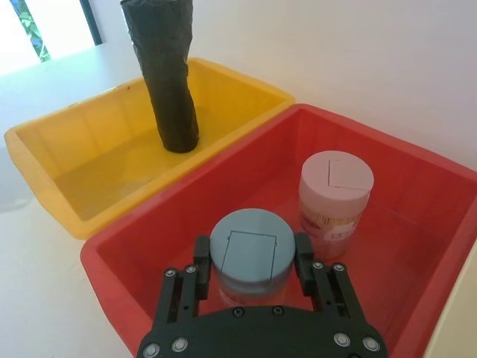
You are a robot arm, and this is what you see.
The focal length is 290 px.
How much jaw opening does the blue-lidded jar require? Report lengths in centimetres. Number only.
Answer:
4.6
